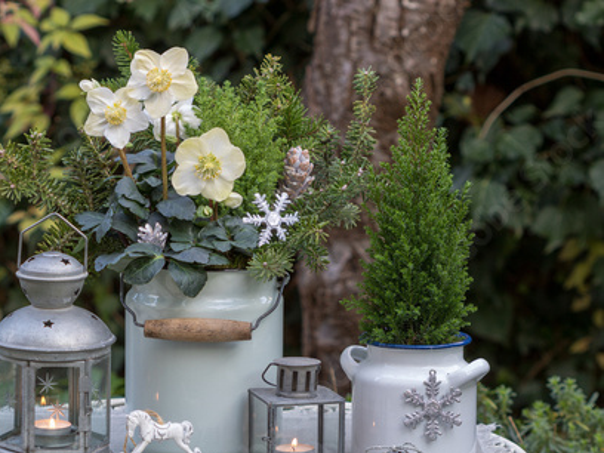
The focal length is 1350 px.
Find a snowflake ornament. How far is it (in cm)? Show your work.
Pixel: (433, 407)
Opposite edges: (430, 440), (435, 372)
Apparent span = sqrt((435 - 430)^2 + (440 - 372)^2) = 68 px
True span ≈ 6.7 cm
Distance = focal length * true span / apparent span = 1350 * 6.7 / 68 = 133.0 cm
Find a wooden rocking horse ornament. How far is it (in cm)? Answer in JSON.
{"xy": [157, 434], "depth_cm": 133.5}
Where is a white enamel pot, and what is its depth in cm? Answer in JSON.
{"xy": [202, 357], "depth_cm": 137.1}
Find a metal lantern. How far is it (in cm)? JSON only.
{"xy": [52, 373], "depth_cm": 134.3}
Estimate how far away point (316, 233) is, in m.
1.37
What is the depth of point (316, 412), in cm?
136.4
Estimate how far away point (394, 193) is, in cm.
136.5
